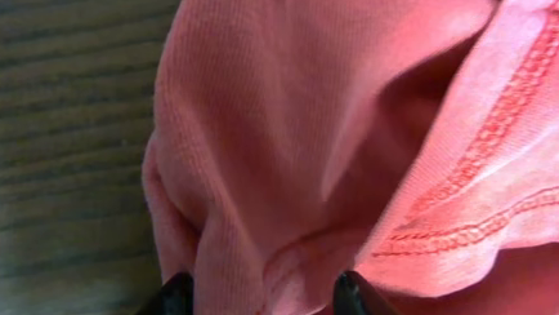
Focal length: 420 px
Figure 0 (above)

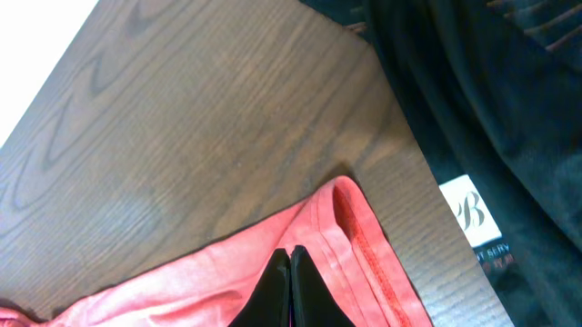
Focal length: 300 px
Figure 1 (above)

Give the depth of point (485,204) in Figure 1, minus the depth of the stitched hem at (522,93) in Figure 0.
0.064 meters

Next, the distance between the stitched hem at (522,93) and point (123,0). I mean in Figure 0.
0.094 meters

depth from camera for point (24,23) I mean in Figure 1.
0.382 meters

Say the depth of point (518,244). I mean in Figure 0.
0.113 meters

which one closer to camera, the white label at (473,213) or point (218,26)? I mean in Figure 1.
the white label at (473,213)

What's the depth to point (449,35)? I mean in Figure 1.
0.163 meters

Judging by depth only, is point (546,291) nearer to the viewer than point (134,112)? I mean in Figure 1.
yes

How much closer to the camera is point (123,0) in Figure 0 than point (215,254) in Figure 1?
0.148 meters

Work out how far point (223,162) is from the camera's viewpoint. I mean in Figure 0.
0.086 meters

